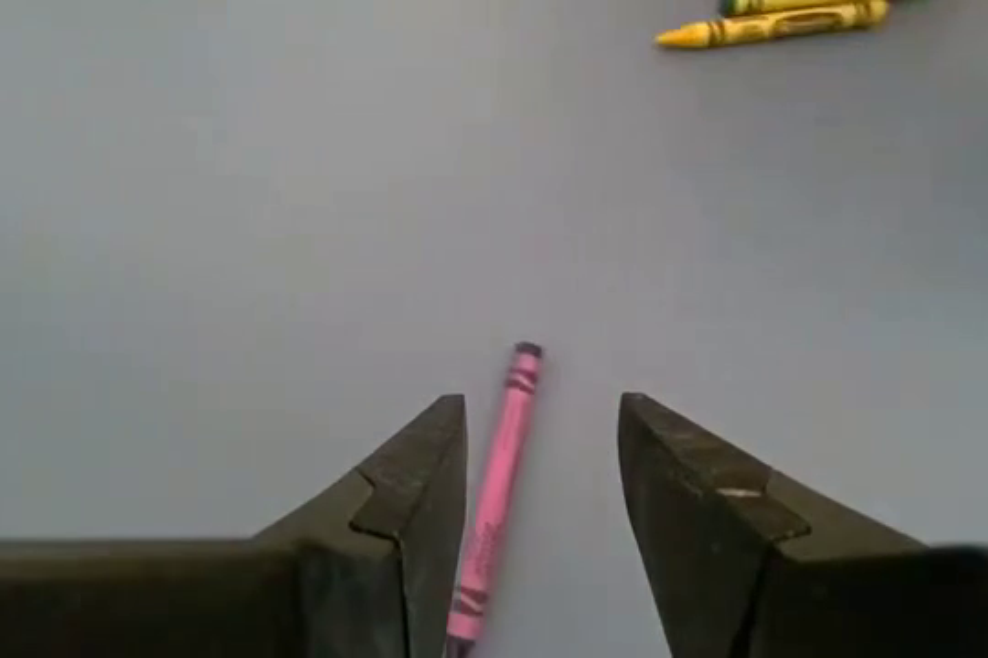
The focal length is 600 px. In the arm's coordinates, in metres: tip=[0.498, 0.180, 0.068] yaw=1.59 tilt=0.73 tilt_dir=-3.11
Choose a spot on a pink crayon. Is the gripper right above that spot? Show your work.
Pink crayon: pixel (500, 479)
Spot straight below the gripper: (529, 475)
Gap right in the picture ≈ -0.009 m
Gap up in the picture ≈ -0.002 m
Picture right, in the arm's axes = (cos(yaw), sin(yaw)) = (cos(1.59), sin(1.59)) = (-0.019, 1.000)
Picture up, in the arm's axes = (-sin(yaw), cos(yaw)) = (-1.000, -0.019)
Move = gap right × picture right + gap up × picture up = -0.009 × (-0.019, 1.000) + (-0.002) × (-1.000, -0.019) = (0.002, -0.009) m
New position = tip + move = (0.498, 0.180) + (0.002, -0.009) = (0.500, 0.171) m
Length of the move = √(0.002² + (-0.009)²) = 0.009 m
Lined up (within 0.02 m)? 0.009 < 0.02, so yes
